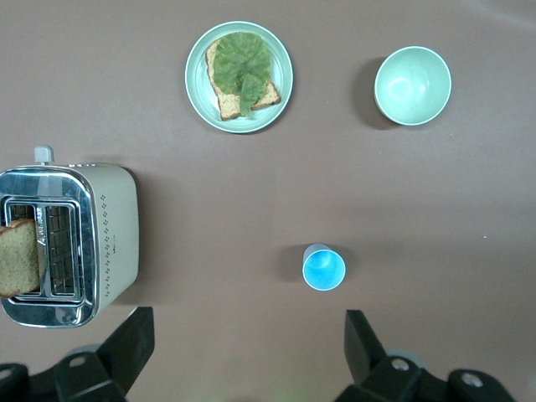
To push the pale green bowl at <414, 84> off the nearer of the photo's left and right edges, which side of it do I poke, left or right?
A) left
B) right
A)
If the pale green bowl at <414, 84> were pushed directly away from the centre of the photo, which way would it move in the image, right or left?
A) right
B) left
A)
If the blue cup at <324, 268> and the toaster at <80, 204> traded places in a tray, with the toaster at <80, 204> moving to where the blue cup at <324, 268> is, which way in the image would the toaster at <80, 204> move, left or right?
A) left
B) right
B)
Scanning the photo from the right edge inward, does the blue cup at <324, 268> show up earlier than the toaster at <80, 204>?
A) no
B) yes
B)
